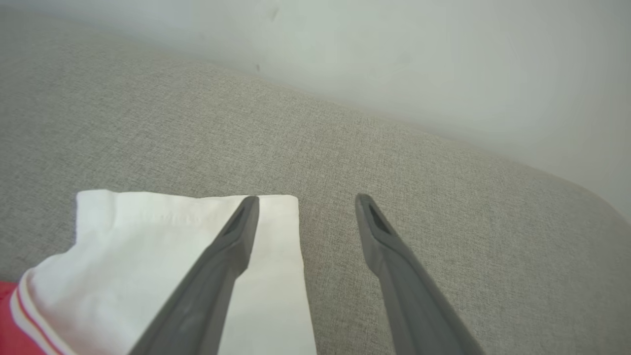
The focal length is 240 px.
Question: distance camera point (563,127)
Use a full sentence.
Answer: The distance from the camera to point (563,127) is 0.315 m.

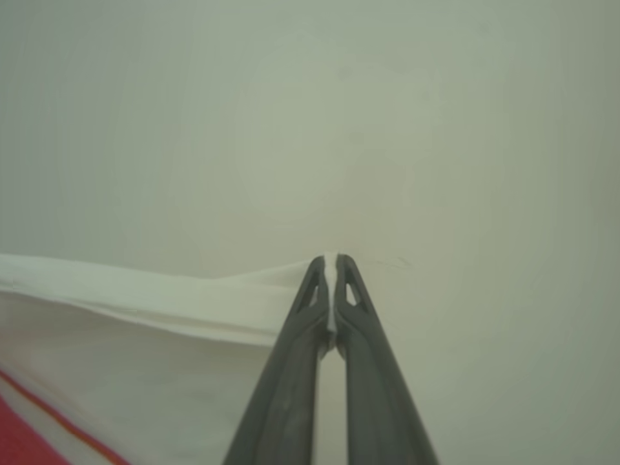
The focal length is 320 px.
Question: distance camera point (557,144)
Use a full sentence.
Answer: The distance from the camera to point (557,144) is 0.319 m.

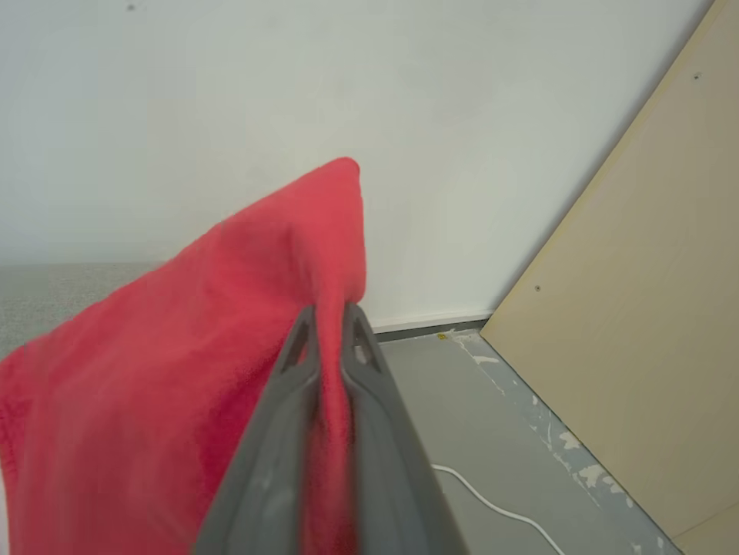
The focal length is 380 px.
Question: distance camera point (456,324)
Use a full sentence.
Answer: The distance from the camera to point (456,324) is 1.044 m.

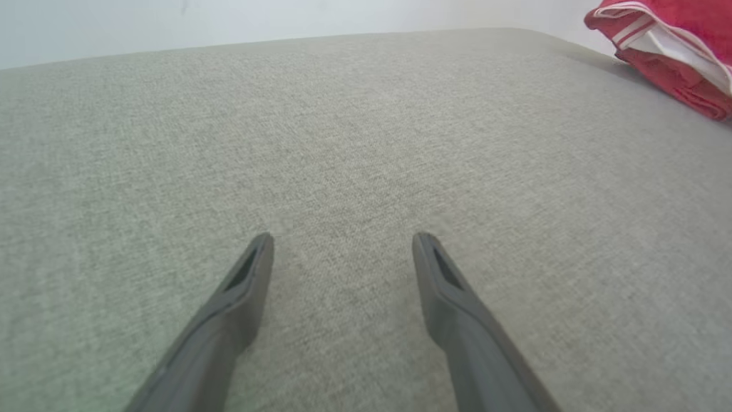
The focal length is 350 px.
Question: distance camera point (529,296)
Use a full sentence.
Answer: The distance from the camera to point (529,296) is 0.111 m.

